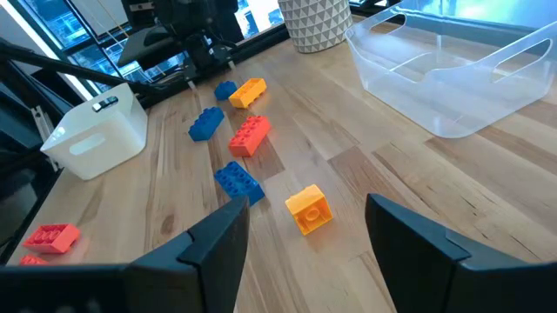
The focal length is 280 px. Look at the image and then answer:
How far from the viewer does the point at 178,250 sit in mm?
64

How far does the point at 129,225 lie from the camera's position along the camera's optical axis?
360 mm

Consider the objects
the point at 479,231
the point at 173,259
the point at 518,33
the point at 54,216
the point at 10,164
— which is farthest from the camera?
the point at 10,164

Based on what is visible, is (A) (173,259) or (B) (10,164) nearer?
(A) (173,259)

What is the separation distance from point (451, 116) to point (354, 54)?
0.503 feet

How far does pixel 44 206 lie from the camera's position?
489 millimetres

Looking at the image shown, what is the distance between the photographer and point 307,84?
1.605ft

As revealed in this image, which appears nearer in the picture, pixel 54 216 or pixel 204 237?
pixel 204 237

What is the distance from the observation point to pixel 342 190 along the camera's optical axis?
0.282m

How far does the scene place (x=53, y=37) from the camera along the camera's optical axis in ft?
10.263

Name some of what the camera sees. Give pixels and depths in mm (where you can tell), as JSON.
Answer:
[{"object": "clear tub", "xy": [452, 70]}, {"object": "small orange block", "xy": [310, 209], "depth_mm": 244}]

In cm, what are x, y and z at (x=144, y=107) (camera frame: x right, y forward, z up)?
(-34.5, 70.0, 12.2)

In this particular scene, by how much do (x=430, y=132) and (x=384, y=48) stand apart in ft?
0.851

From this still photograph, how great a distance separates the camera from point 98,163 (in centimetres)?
48.8

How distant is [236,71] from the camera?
67.7cm

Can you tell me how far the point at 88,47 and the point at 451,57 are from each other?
395.4cm

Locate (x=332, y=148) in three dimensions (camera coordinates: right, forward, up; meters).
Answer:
(0.058, 0.338, 0.010)

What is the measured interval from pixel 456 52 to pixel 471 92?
203mm
